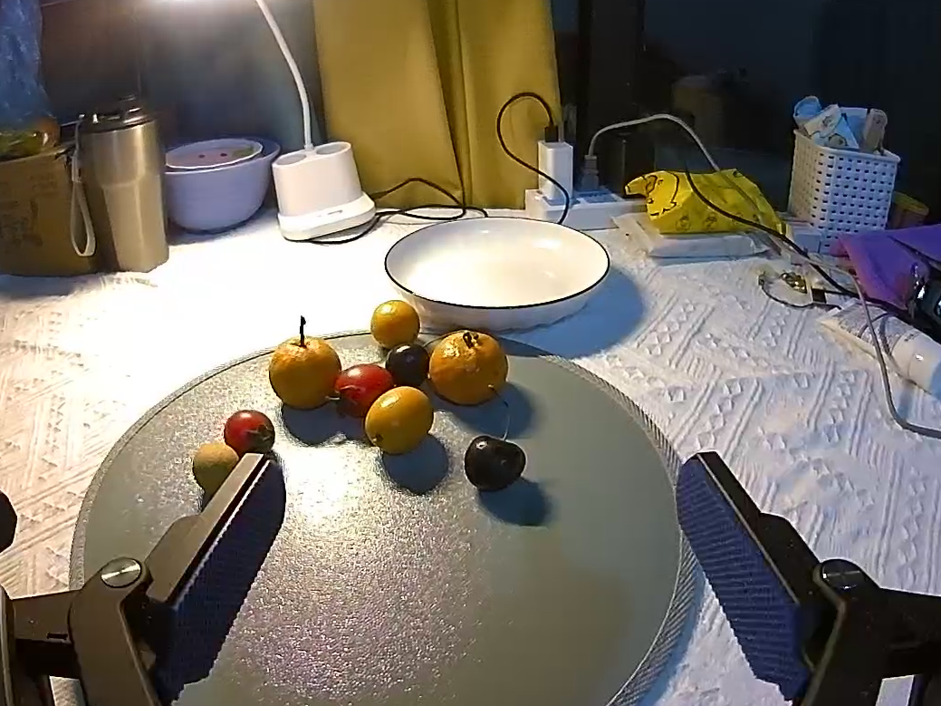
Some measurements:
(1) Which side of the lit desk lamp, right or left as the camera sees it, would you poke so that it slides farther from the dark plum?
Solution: right
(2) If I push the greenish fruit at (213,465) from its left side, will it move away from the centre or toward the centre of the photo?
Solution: toward the centre
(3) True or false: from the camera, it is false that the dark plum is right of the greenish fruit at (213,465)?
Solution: false
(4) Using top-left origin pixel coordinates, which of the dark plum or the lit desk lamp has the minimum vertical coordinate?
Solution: the lit desk lamp
